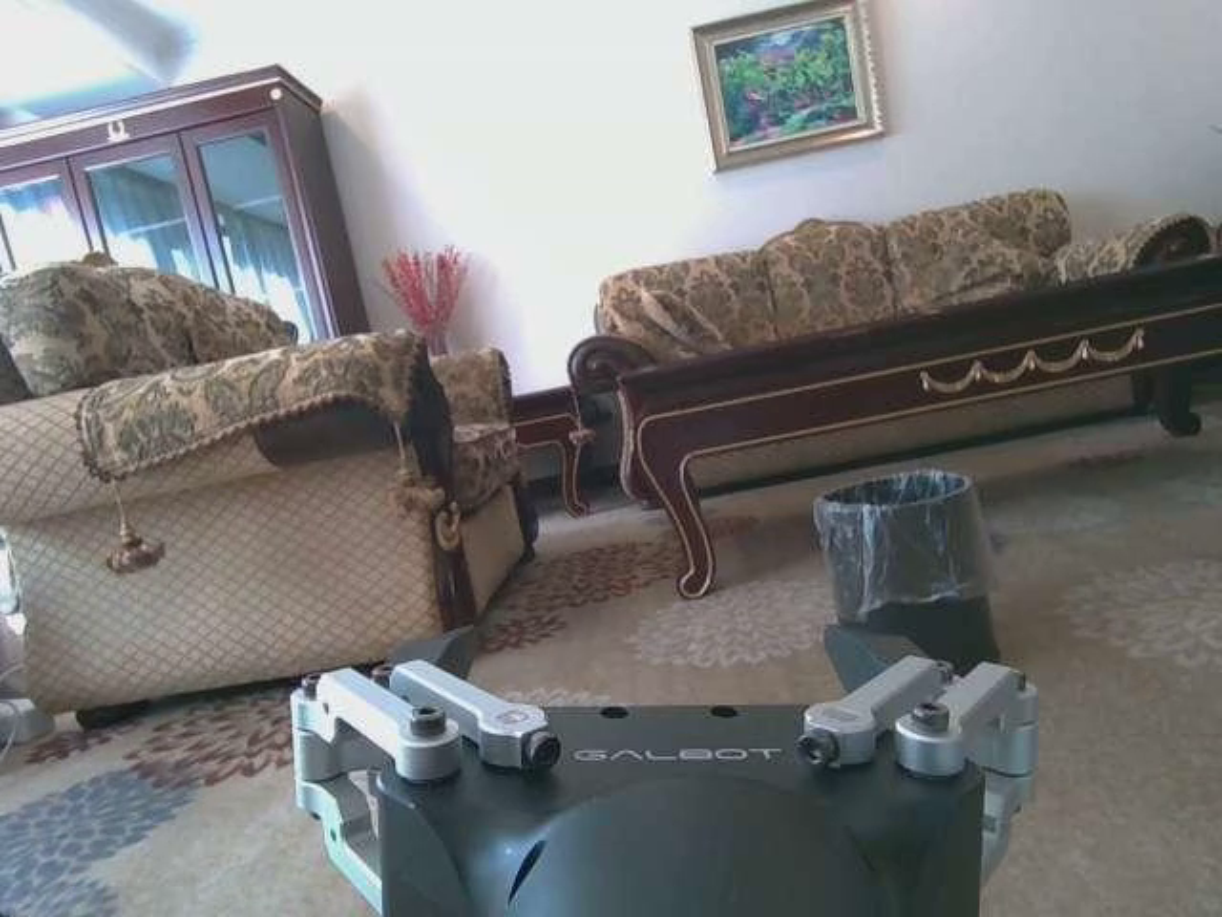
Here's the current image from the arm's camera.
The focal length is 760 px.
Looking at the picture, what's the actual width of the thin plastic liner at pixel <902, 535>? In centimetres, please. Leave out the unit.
21.7
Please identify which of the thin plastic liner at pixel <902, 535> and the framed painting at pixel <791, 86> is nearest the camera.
thin plastic liner
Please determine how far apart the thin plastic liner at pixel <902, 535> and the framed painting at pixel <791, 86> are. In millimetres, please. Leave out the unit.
3081
